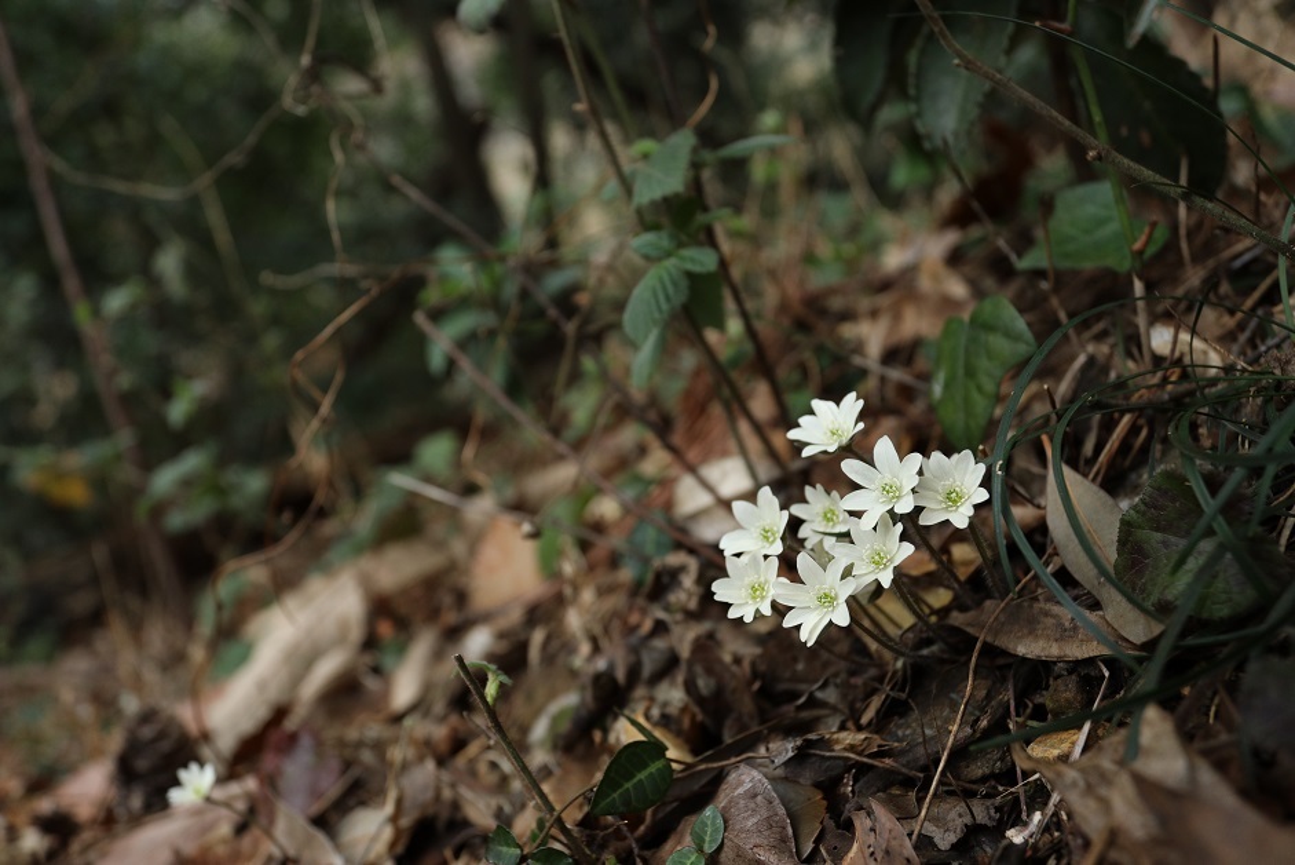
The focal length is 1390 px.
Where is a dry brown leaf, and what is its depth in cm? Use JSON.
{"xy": [1101, 543], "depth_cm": 28.9}
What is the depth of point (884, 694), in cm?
30.7
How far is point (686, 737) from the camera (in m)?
0.33
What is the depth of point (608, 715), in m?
0.35
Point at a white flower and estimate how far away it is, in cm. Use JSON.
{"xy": [882, 482], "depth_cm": 27.2}
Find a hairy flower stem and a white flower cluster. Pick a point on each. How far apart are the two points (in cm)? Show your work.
Hairy flower stem: pixel (939, 561), depth ≈ 28.8 cm
White flower cluster: pixel (836, 529), depth ≈ 28.1 cm
Gap across the image ≈ 2.3 cm
Depth gap = 28.8 - 28.1 = 0.7 cm
Total distance = √(gap across the image² + depth gap²) = √(2.3² + 0.7²) = 2.4 cm
